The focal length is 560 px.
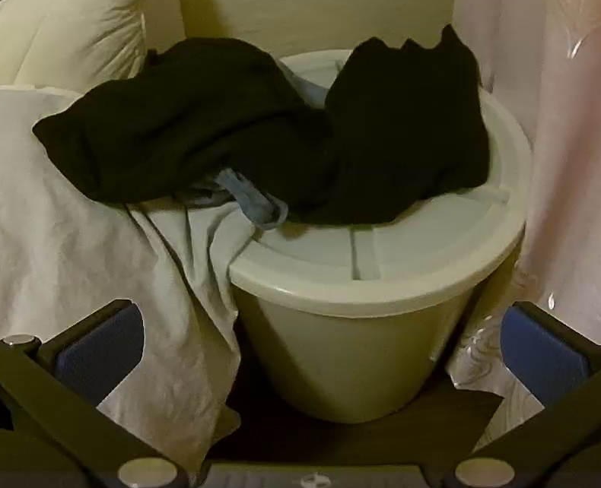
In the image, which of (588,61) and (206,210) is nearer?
(588,61)

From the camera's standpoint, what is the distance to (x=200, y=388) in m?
0.631

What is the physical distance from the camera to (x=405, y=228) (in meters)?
0.668

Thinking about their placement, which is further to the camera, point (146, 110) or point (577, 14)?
point (146, 110)

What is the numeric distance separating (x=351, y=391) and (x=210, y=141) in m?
0.507

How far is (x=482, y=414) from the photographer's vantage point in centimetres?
104.6

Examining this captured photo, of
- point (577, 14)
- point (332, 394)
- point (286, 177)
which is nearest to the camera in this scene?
point (577, 14)

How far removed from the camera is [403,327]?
74.6cm

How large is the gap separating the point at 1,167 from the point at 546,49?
636mm

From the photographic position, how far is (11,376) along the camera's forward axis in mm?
79

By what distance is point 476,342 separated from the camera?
0.903 metres

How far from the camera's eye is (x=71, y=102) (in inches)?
27.54

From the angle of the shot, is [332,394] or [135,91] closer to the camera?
[135,91]

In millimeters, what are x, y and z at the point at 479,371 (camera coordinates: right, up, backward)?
(319, -236, -972)

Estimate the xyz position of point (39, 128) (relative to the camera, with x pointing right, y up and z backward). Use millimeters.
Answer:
(-330, 137, -650)

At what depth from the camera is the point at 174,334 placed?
61.8 centimetres

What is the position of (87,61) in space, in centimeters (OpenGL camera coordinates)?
(-29.9, 24.6, -72.0)

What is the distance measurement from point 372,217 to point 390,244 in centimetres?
3.8

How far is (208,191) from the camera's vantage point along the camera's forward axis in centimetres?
65.3

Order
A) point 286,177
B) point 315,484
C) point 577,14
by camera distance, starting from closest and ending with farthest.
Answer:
point 315,484, point 577,14, point 286,177

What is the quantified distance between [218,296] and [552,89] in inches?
17.53

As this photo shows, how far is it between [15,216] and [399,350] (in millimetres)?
546

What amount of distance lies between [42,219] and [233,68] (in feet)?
0.970
